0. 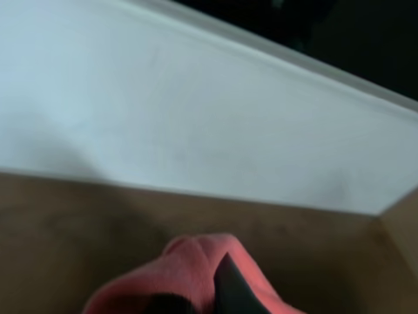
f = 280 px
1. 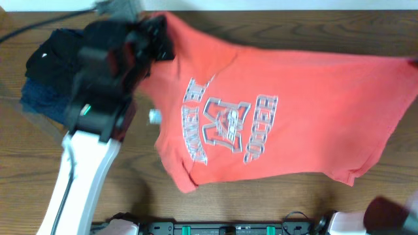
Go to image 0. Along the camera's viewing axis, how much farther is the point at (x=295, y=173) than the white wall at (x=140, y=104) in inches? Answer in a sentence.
The difference in camera distance, the point at (x=295, y=173) minus the white wall at (x=140, y=104), is 9.0 inches.
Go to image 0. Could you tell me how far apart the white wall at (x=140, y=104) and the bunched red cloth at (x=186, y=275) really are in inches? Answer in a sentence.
The vector from the white wall at (x=140, y=104) to the bunched red cloth at (x=186, y=275) has a length of 17.1 inches.
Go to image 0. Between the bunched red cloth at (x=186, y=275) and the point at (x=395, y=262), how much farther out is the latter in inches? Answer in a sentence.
The front-to-back separation from the bunched red cloth at (x=186, y=275) back to the point at (x=395, y=262) is 31.4 inches.
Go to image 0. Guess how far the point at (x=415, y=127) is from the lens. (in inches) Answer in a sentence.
The point at (x=415, y=127) is at a depth of 26.3 inches.
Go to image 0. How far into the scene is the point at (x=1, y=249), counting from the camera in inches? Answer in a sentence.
Measured from the camera, the point at (x=1, y=249) is 17.0 inches away.
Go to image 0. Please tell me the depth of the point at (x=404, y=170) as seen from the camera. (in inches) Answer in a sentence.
The distance from the camera to the point at (x=404, y=170) is 31.3 inches.
